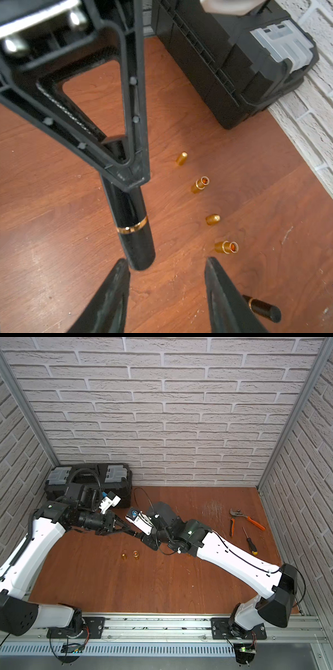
- How far sideways must you move the gripper to be aligned with the black lipstick located at (134,230) in metres?
- 0.022 m left
- Robot self-check: advance 0.04 m in gripper direction; still short of the black lipstick located at (134,230)? Reply YES or NO.
- NO
- Quick one: in the hand's frame, is the black lipstick located at (134,230) up or down from the tool line, and how far in metres?
- 0.003 m up
